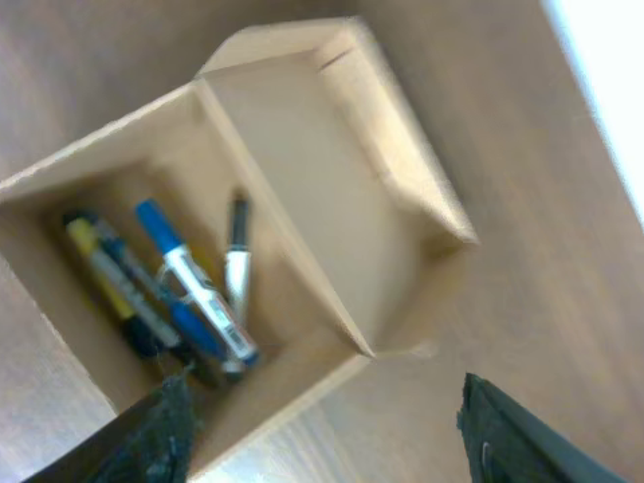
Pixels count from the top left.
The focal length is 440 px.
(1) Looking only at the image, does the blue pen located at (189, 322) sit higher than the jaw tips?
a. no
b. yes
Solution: b
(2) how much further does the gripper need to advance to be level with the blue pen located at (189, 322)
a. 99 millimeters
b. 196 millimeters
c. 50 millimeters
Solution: b
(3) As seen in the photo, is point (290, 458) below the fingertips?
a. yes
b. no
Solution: a
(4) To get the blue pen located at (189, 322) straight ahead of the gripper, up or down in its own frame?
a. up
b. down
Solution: b
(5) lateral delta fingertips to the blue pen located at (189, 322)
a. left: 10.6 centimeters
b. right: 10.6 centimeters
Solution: a
